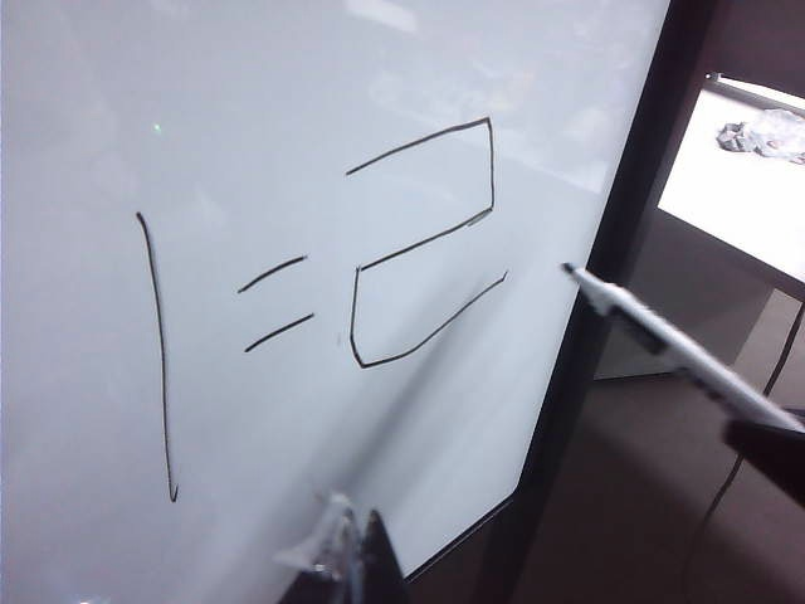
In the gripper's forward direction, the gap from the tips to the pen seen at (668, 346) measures 146 millimeters.
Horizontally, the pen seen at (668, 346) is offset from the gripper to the right.
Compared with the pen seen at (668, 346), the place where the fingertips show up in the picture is lower.
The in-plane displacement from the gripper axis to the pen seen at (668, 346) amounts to 119 millimeters to the right and 58 millimeters down.
